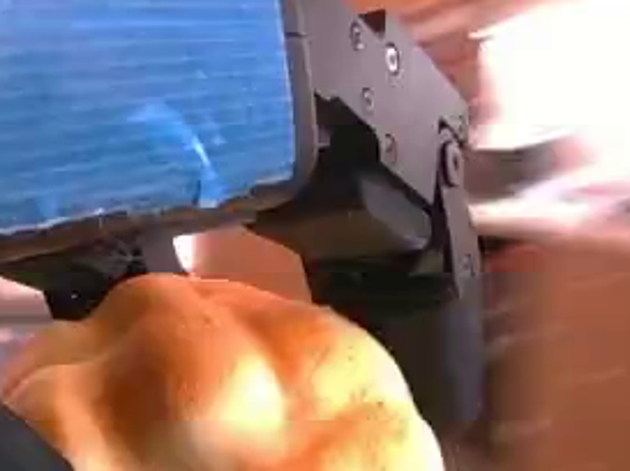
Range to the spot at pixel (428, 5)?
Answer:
About 3.06m
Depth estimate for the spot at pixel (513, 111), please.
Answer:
About 2.87m
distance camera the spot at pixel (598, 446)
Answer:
About 2.20m
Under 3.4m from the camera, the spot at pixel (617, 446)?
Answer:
Yes
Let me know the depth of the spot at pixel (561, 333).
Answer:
About 2.37m
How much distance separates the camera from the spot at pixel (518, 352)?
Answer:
About 2.53m
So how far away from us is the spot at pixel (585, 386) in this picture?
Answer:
About 2.27m
